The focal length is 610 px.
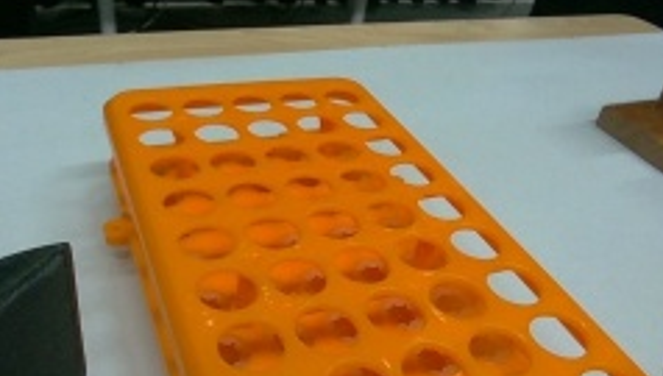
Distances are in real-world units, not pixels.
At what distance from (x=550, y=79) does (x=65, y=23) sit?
186.6 centimetres

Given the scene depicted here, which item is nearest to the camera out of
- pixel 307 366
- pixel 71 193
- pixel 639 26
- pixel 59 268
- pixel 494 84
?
pixel 59 268

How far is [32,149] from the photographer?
306mm

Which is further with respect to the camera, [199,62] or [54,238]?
[199,62]

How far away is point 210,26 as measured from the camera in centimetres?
209.3

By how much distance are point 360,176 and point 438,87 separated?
215 mm

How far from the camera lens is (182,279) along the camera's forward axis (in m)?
0.176

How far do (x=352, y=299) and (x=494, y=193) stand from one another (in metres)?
0.178

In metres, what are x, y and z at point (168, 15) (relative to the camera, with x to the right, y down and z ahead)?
(-0.561, -0.589, 2.118)

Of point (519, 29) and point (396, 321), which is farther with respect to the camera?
point (519, 29)

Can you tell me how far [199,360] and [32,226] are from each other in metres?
0.144

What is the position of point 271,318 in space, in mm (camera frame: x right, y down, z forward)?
(-17, 37, 168)

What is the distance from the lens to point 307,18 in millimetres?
2264

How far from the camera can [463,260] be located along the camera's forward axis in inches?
7.95

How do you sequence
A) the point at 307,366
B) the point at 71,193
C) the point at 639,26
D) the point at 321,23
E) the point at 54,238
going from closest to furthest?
1. the point at 307,366
2. the point at 54,238
3. the point at 71,193
4. the point at 639,26
5. the point at 321,23

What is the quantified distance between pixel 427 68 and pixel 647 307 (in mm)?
251

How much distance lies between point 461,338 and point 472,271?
0.031m

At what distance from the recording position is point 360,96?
297 mm

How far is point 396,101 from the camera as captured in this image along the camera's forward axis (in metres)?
0.410

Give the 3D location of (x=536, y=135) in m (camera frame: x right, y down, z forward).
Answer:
(0.132, -0.033, 0.397)

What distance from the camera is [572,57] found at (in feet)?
1.738

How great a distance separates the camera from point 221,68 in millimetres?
416

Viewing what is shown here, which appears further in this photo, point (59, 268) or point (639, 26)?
point (639, 26)
